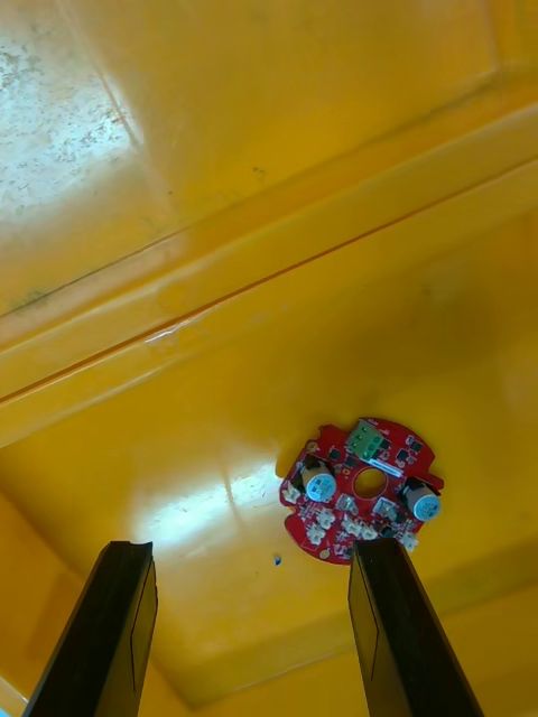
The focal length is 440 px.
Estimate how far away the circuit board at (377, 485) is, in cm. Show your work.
Actual size: about 8.9 cm
Edges: (283, 504), (434, 475)
Apparent size = sqrt((434 - 283)^2 + (504 - 475)^2) = 154 px
Depth = focal length * actual size / apparent size = 440 * 8.9 / 154 = 25.4 cm
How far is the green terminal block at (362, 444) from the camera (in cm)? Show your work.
Actual size: about 1.6 cm
Edges: (355, 454), (374, 428)
Apparent size = sqrt((374 - 355)^2 + (454 - 428)^2) = 32 px
Depth = focal length * actual size / apparent size = 440 * 1.6 / 32 = 22.0 cm
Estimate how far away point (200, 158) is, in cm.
18.5
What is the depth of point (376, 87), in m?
0.180
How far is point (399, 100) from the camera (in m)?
0.182
